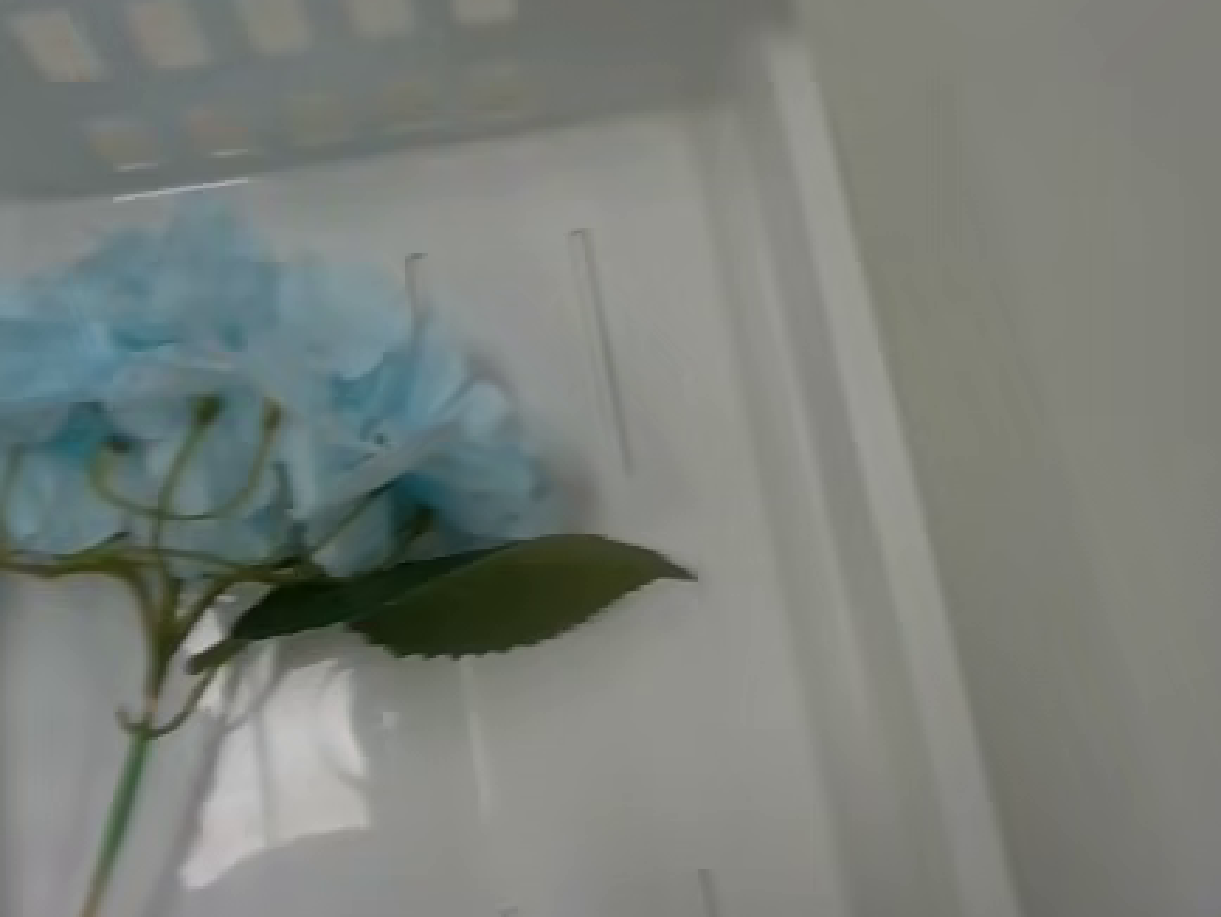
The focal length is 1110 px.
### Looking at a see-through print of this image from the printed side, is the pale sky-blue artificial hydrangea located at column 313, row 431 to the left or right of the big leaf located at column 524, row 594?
left

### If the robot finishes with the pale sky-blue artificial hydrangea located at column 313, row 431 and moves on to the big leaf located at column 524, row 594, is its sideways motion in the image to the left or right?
right

